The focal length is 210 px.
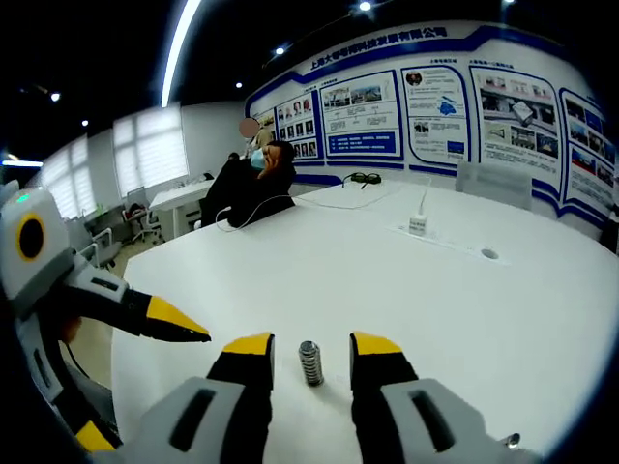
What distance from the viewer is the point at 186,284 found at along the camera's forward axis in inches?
11.99

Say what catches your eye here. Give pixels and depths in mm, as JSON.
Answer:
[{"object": "person", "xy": [259, 182], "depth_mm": 582}, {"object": "white table", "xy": [387, 281], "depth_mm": 274}, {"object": "charger", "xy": [419, 224], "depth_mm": 378}, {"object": "small spring", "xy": [310, 363], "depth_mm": 131}]

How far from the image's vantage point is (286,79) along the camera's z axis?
2655 mm

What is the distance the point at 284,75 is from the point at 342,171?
6.831ft

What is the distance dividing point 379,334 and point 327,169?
2937 millimetres

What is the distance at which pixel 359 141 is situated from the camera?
90.41 inches

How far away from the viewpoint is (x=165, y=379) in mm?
135

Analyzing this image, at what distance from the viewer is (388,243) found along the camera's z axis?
1.240 feet

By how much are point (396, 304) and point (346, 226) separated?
27.1 cm

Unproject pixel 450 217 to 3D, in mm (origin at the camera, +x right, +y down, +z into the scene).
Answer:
(386, -62, 478)

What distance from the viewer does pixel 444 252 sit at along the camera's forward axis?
1.053 feet

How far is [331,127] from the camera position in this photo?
2496mm

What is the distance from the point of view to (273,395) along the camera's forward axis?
138mm

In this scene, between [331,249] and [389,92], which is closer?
[331,249]

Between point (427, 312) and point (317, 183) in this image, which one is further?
point (317, 183)

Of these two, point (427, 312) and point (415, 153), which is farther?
point (415, 153)

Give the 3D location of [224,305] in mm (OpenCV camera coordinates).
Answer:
(-123, 94, 254)

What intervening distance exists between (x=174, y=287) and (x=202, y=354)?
0.177 metres
